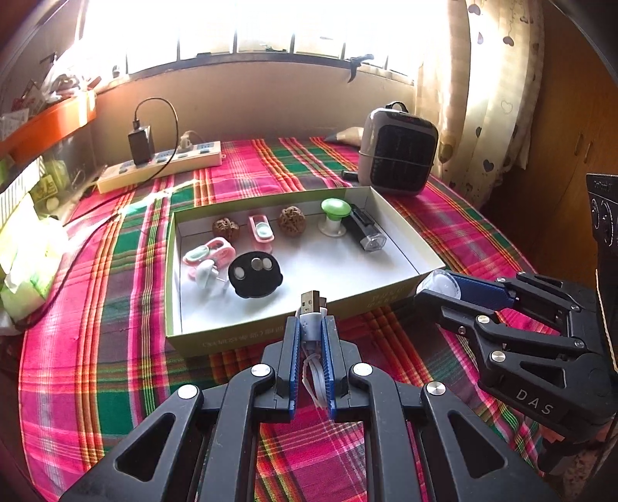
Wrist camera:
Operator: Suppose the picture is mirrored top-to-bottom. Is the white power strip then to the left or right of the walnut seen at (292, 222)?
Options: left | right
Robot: left
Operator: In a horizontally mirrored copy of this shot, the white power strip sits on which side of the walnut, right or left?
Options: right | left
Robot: right
